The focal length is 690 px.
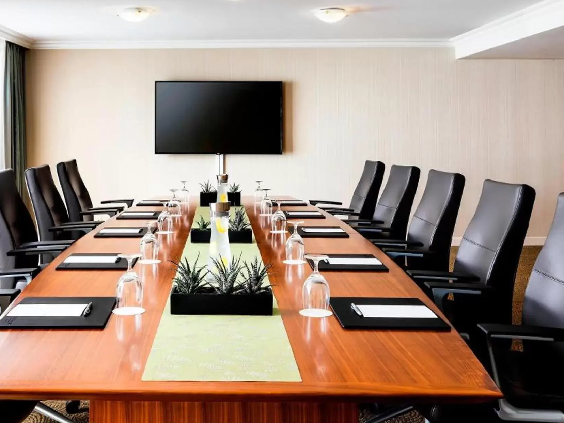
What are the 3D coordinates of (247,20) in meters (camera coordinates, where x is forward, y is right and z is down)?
(6.76, -0.34, -1.84)

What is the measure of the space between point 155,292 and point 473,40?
6483 millimetres

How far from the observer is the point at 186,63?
8062 mm

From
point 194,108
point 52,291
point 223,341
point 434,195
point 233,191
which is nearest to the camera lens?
point 223,341

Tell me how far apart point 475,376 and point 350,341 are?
0.34m

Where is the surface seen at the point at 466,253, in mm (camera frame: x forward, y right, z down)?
(3131, 814, 190)

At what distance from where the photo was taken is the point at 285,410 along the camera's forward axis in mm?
1748

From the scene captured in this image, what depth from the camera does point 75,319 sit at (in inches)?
72.0

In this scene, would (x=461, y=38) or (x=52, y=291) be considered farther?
(x=461, y=38)

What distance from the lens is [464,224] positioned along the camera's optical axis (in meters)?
8.36

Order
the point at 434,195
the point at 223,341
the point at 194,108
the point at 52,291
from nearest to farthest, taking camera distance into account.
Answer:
the point at 223,341, the point at 52,291, the point at 434,195, the point at 194,108

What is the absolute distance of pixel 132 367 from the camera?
1.47 metres

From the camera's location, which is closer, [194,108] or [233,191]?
[233,191]

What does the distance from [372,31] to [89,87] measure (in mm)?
3257

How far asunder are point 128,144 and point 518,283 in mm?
4526

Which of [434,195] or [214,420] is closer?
[214,420]

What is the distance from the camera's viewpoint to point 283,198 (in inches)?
252

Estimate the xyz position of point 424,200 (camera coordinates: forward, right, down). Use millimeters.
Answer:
(4044, 809, -57)

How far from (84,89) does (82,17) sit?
1649 mm

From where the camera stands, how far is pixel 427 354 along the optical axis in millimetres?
1631

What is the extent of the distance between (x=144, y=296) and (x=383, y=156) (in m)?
6.43

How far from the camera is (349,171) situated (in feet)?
27.3

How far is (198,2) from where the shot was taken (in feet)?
19.4
